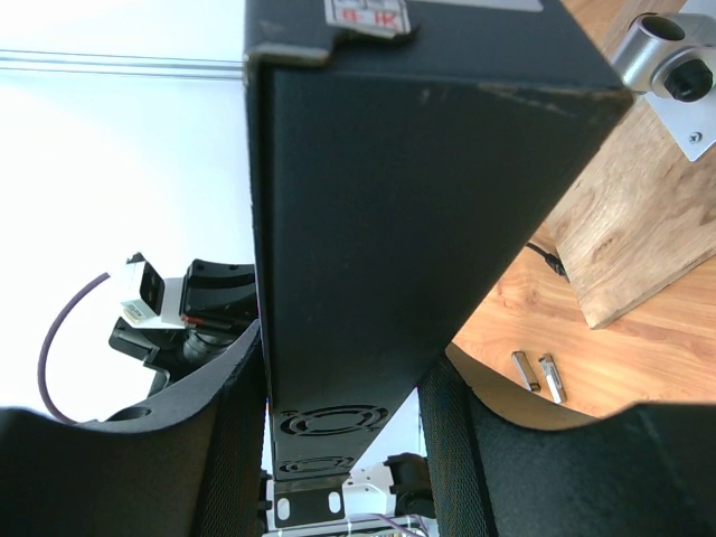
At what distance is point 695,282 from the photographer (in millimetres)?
323

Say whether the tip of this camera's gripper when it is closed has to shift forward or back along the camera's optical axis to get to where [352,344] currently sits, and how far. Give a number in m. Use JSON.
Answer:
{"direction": "back", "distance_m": 0.052}

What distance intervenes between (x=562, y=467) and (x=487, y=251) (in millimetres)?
36

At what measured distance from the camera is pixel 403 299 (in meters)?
0.084

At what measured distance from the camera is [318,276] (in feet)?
0.247

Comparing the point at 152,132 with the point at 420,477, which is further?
the point at 152,132

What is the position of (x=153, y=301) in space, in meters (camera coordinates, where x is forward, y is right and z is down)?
(0.404, -0.187, 0.033)

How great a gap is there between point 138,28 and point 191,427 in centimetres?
102.5

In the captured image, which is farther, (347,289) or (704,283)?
(704,283)

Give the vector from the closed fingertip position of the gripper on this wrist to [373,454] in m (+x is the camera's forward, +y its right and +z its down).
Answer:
(0.864, 0.048, 0.422)

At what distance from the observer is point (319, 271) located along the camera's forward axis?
7.4 centimetres

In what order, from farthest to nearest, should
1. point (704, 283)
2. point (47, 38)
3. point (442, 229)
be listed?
point (47, 38) → point (704, 283) → point (442, 229)

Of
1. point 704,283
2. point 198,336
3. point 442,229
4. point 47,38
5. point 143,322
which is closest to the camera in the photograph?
point 442,229

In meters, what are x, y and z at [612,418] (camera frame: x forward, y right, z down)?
(0.039, 0.024, 0.014)

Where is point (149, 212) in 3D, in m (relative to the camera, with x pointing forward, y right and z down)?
(0.905, -0.428, -0.115)

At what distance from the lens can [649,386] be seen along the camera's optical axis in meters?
0.368

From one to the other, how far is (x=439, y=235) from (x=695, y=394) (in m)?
0.369

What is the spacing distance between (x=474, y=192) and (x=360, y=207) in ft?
0.055

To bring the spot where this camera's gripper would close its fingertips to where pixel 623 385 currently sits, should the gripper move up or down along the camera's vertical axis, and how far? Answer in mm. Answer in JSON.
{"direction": "down", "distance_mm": 90}

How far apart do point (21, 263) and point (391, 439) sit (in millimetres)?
883

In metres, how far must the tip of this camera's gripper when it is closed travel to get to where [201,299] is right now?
0.302

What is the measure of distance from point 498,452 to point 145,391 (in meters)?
0.993

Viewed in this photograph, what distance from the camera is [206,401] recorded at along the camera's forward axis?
78 mm

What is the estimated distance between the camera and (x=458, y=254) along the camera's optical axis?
74 millimetres

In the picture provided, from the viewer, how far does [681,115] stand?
0.312 m

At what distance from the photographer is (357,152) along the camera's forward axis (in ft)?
0.182

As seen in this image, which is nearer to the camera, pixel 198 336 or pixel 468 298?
pixel 468 298
